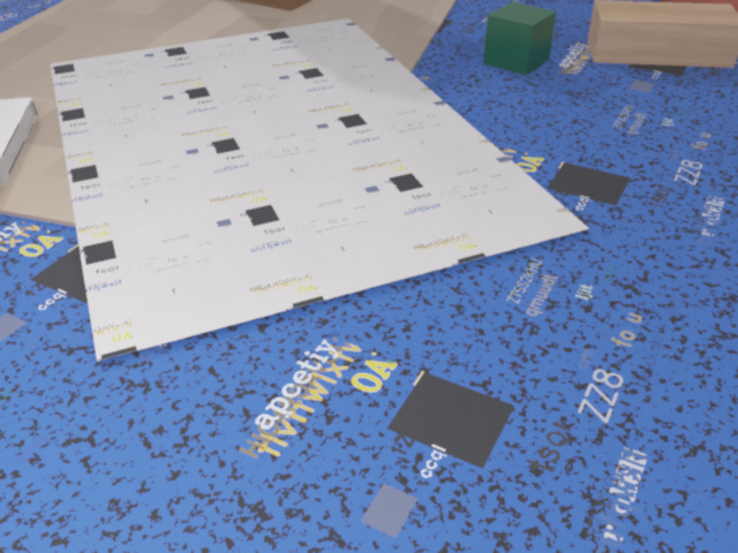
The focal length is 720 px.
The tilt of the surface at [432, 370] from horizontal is 0 degrees.
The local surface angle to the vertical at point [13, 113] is 90 degrees.
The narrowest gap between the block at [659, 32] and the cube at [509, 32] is 1.1 in.
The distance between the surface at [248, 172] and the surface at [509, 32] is 7.8 in.
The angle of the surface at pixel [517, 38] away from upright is 0 degrees.
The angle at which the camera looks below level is 39 degrees.
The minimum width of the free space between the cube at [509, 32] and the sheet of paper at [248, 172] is 2.0 in.
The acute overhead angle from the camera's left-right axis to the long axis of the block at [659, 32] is 8 degrees.
